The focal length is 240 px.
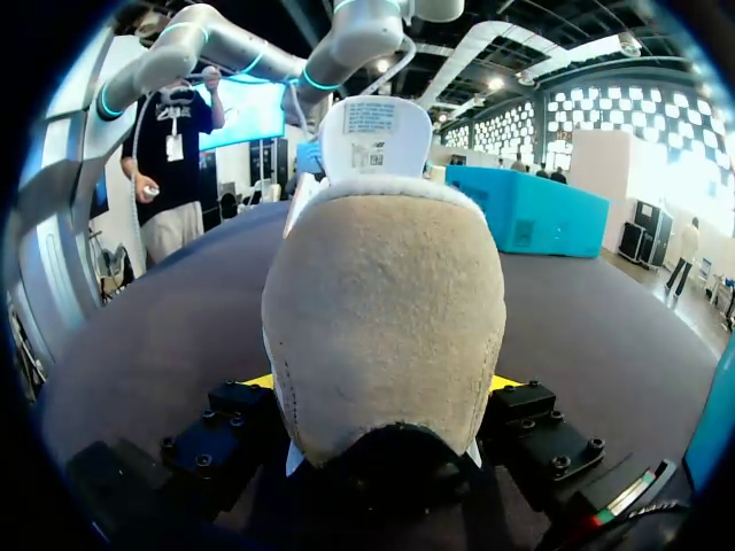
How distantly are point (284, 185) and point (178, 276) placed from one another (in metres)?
4.90

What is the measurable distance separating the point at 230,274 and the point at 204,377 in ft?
0.60

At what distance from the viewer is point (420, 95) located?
5420 mm

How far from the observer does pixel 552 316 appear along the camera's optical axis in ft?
0.69

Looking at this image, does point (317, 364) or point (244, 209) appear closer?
point (317, 364)

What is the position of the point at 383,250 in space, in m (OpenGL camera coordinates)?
(0.000, 0.007, -0.051)

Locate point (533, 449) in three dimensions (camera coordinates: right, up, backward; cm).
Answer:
(4.2, -4.7, -4.5)

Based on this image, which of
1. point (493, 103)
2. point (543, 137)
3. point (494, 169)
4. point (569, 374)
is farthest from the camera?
point (493, 103)

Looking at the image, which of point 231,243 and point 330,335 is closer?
point 330,335

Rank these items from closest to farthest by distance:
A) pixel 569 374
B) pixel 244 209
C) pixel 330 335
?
pixel 330 335 < pixel 569 374 < pixel 244 209

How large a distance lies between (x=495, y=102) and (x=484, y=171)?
748.8 cm

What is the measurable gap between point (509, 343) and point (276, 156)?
5.09 metres

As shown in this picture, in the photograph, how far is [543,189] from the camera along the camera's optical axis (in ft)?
1.06

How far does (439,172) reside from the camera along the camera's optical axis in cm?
271.8

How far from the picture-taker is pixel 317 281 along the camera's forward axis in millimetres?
53

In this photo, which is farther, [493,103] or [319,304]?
[493,103]

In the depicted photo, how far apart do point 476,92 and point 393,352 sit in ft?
25.27

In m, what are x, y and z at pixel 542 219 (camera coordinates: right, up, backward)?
(0.280, 0.110, -0.349)

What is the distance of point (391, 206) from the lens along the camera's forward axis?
0.05 m

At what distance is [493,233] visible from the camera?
0.40 m

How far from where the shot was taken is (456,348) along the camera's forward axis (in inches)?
2.17

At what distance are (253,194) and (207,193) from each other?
111.2cm

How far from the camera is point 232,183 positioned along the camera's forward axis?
9.892ft
